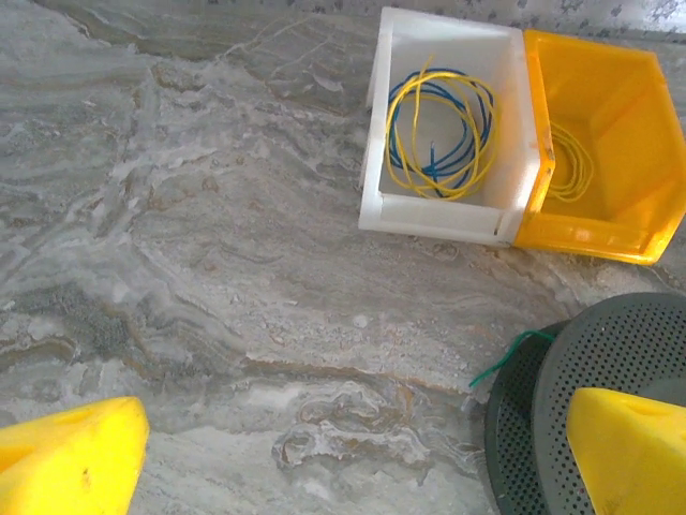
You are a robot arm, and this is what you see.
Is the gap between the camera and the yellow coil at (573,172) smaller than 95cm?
yep
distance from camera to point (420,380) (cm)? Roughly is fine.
30cm
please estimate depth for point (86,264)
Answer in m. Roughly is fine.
0.31m
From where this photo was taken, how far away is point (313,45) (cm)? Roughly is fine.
43cm
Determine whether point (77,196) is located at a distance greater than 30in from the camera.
nope
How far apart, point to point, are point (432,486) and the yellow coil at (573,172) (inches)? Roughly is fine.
12in
